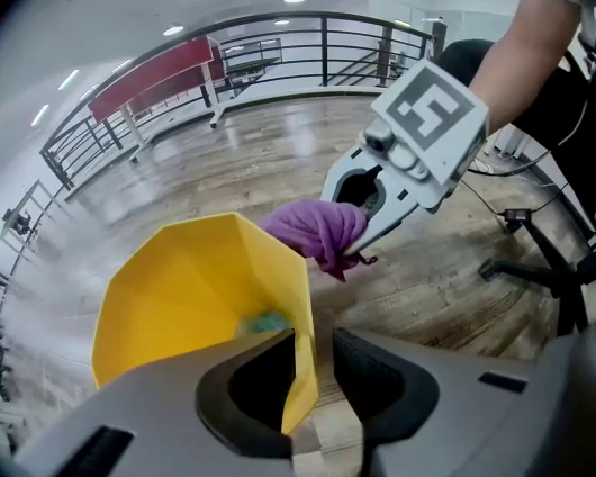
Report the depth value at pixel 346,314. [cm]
35.1
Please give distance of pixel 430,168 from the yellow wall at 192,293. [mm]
254
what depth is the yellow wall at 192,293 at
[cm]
17.4
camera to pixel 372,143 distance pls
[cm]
13.3
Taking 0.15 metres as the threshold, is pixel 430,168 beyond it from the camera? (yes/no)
no
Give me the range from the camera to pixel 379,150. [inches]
5.3
